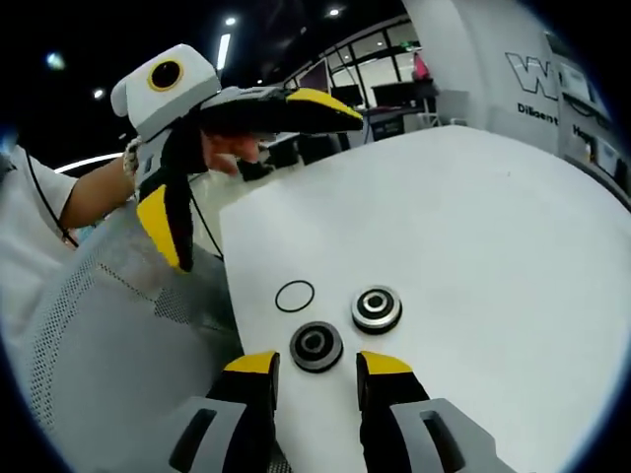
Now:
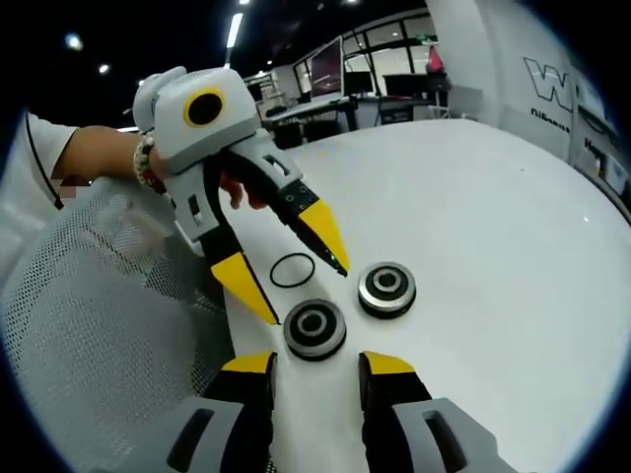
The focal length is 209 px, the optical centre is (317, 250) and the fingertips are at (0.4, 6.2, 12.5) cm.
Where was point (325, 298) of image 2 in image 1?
[324, 320]
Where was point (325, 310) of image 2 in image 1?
[324, 331]
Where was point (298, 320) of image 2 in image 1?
[301, 340]
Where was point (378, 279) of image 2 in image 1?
[367, 301]
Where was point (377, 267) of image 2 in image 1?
[366, 290]
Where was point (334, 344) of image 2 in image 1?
[333, 358]
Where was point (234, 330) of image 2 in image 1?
[246, 349]
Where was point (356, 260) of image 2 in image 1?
[349, 283]
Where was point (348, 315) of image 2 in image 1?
[344, 333]
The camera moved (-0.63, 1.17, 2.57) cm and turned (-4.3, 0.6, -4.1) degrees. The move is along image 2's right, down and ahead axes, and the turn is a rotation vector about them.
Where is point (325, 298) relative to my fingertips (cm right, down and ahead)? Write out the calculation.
Same point in image 1: (324, 320)
Lens distortion: small
With the camera's turn undone = (324, 320) rotated by (4.3, -0.6, 4.1) degrees = (317, 303)
Shift in x = 317 - 325 = -8 px, too small to triangulate
Depth by eye ≈ 16.7 cm
Right of the camera = (x - centre x) × depth / focal length = (325 - 317) × 16.7 / 209 = 0.6 cm
Down from the camera = (y - centre y) × depth / focal length = (298 - 250) × 16.7 / 209 = 3.8 cm
Offset = (right, down, depth) - fingertips = (0.6, 3.8, 16.7) - (0.4, 6.2, 12.5) = (0.2, -2.4, 4.2) cm
Is that point where the fingertips would close? no
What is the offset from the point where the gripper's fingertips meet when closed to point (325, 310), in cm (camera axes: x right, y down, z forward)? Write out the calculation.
Same point in image 1: (324, 331)
Lens distortion: small
With the camera's turn undone = (324, 331) rotated by (4.3, -0.6, 4.1) degrees = (317, 314)
Shift in x = 317 - 325 = -8 px, too small to triangulate
Depth by eye ≈ 13.6 cm
Right of the camera = (x - centre x) × depth / focal length = (325 - 317) × 13.6 / 209 = 0.5 cm
Down from the camera = (y - centre y) × depth / focal length = (310 - 250) × 13.6 / 209 = 3.9 cm
Offset = (right, down, depth) - fingertips = (0.5, 3.9, 13.6) - (0.4, 6.2, 12.5) = (0.1, -2.3, 1.1) cm
Is that point where the fingertips would close? no
